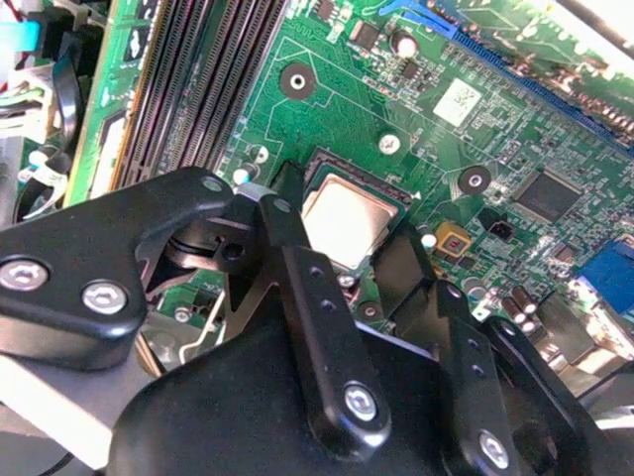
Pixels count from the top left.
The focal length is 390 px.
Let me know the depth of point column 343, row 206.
Maybe 5.9 in.
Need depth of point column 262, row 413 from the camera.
Approximately 2.4 in.
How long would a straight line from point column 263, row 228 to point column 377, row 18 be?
I get 3.0 in.
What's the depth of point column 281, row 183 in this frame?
It's about 5.1 in away.
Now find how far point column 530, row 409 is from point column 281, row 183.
That's roughly 3.8 in.
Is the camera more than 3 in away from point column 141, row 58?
yep
